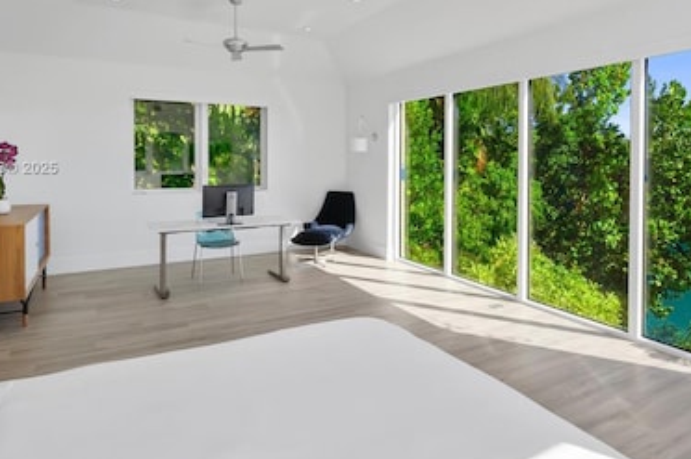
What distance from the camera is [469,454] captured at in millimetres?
1411

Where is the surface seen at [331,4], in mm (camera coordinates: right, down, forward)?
(-128, -2313, 5116)

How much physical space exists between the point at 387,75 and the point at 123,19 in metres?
3.15

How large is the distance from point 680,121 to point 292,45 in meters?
4.78

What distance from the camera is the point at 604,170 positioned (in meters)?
4.03

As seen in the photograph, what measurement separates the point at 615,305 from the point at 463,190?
221cm

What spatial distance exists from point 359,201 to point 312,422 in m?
6.15

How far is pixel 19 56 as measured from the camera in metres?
6.21

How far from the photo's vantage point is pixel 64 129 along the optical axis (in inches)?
256

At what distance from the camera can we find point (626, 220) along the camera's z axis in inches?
153

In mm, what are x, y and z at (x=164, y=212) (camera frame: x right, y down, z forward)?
(-2291, -264, 7101)

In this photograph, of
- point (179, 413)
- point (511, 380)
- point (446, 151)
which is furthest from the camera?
point (446, 151)

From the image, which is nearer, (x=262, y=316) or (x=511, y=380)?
(x=511, y=380)

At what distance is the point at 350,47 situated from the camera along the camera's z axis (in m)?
6.51

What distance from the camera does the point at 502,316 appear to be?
4.45 meters

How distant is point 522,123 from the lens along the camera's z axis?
4.67 meters

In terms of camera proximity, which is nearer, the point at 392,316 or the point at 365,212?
the point at 392,316

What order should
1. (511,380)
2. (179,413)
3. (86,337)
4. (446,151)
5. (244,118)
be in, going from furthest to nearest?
(244,118)
(446,151)
(86,337)
(511,380)
(179,413)

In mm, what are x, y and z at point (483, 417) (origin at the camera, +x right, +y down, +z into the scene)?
(431, 562, 1600)

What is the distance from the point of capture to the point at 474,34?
189 inches

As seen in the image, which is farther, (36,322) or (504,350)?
(36,322)

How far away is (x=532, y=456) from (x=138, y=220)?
641 centimetres

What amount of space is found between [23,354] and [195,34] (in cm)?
386
